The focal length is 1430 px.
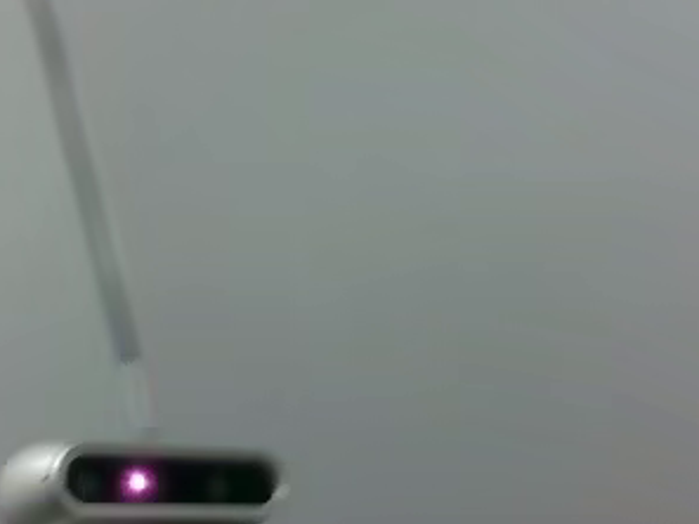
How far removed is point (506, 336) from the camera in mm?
750

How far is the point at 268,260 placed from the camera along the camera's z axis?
2.459 ft

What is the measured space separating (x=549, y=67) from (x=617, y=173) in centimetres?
7.0

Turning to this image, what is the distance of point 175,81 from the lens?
2.502ft

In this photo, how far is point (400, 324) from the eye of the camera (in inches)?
29.45

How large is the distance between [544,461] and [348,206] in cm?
16.8

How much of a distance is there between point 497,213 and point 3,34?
27.8 cm

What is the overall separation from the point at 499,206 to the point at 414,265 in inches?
2.24

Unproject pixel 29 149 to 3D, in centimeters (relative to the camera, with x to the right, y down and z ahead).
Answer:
(-16.7, -5.8, 74.3)

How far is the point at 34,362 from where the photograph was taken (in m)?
0.72

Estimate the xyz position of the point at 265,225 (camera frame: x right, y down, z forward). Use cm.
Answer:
(-4.4, -1.9, 75.3)

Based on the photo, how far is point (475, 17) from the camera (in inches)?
31.12

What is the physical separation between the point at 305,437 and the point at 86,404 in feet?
0.37

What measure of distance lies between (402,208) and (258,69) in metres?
0.11

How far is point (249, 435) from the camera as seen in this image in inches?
28.76

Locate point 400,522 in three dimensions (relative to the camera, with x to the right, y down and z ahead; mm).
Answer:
(26, 132, 723)

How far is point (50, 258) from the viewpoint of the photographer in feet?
2.41

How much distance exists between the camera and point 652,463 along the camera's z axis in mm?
741
